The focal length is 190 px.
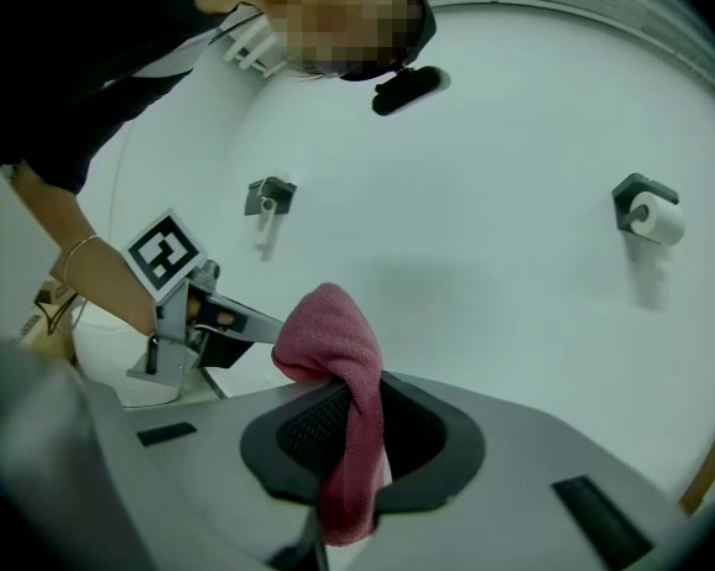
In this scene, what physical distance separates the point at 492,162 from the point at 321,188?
1.669 feet

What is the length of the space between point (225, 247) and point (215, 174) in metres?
0.93

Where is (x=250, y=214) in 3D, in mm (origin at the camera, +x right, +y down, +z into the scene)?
(-394, -257, 611)

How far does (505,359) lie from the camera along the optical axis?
0.966ft

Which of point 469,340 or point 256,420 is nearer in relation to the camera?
point 256,420

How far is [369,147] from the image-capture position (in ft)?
1.65

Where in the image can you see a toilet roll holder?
[630,193]

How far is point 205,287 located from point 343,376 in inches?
6.11

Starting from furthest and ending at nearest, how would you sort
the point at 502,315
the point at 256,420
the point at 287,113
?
1. the point at 287,113
2. the point at 502,315
3. the point at 256,420

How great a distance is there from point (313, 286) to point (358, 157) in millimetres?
425

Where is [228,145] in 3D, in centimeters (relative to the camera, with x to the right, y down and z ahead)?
(-115.1, -121.5, 122.4)

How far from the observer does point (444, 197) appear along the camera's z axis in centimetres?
38.5

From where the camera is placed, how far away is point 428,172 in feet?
1.34

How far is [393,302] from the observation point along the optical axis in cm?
42.2

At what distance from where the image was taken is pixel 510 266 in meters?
0.31

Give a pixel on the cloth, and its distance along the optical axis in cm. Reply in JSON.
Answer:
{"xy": [363, 404], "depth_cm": 8.8}

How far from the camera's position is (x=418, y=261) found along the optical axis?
0.40m

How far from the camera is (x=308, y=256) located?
56.7 cm

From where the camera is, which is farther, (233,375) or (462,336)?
(233,375)
